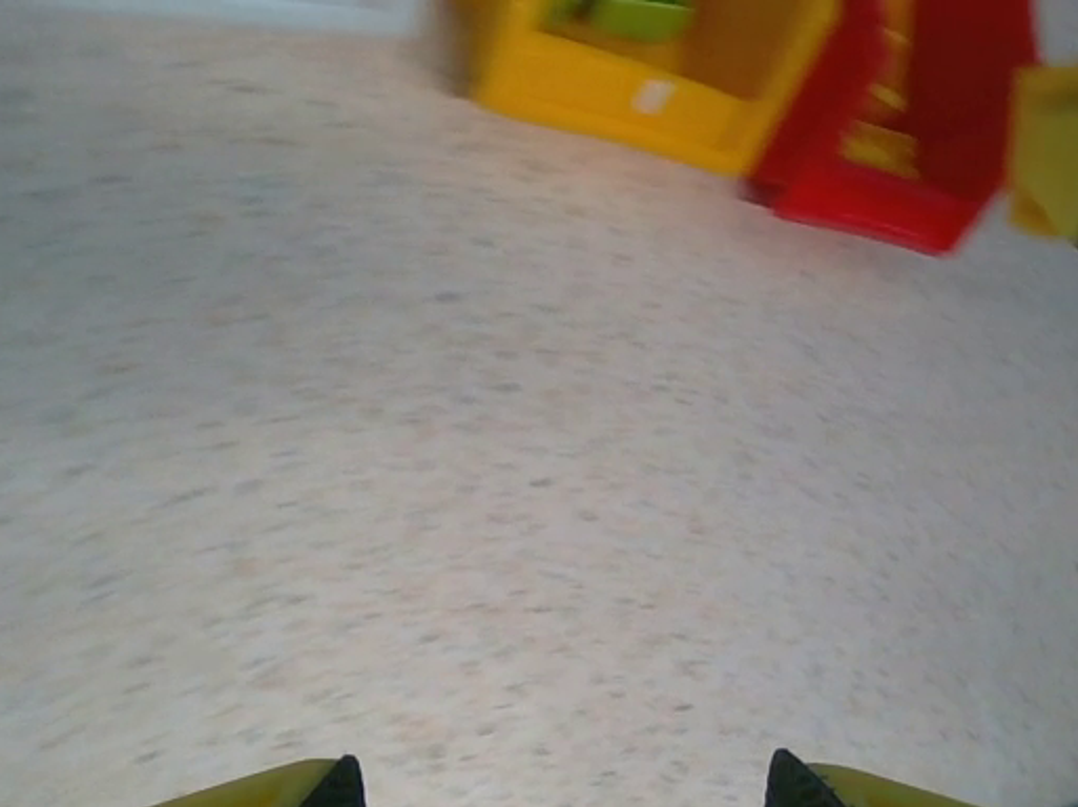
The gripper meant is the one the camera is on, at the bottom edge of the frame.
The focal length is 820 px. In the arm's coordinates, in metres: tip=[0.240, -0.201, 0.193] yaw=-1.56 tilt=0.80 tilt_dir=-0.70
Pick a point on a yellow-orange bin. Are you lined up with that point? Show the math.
Yellow-orange bin: pixel (698, 99)
Going straight down, the gripper lands at: (236, 670)
Offset right in the image ≈ 0.143 m
Offset up in the image ≈ 0.203 m
Image right, in the arm's axes = (cos(yaw), sin(yaw)) = (cos(-1.56), sin(-1.56)) = (0.011, -1.000)
Image up, in the arm's axes = (-sin(yaw), cos(yaw)) = (1.000, 0.011)
Move = offset right × image right + offset up × image up = 0.143 × (0.011, -1.000) + 0.203 × (1.000, 0.011) = (0.205, -0.141) m
New position = tip + move = (0.240, -0.201) + (0.205, -0.141) = (0.445, -0.342) m
Length of the move = √(0.205² + (-0.141)²) = 0.249 m
Lined up (within 0.02 m)? 0.249 ≥ 0.02, so no
